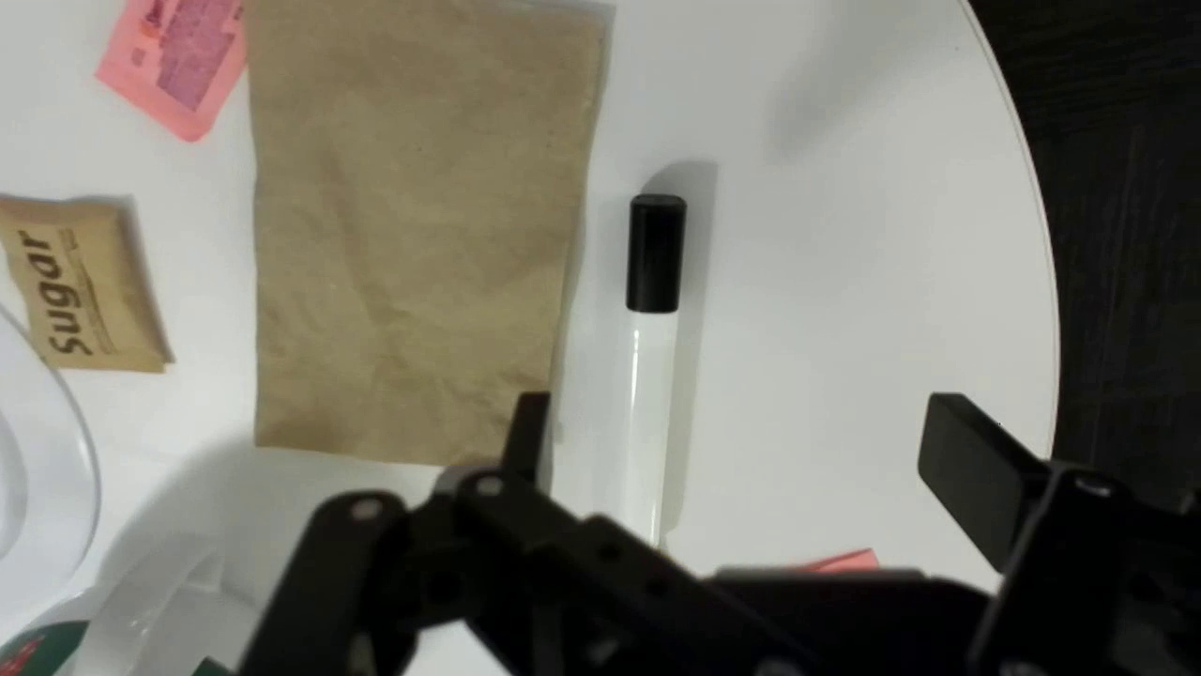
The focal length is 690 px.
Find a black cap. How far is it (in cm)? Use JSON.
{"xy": [655, 253], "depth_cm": 21.3}
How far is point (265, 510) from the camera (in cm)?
27.1
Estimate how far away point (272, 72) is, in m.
0.206
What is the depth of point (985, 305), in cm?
24.1
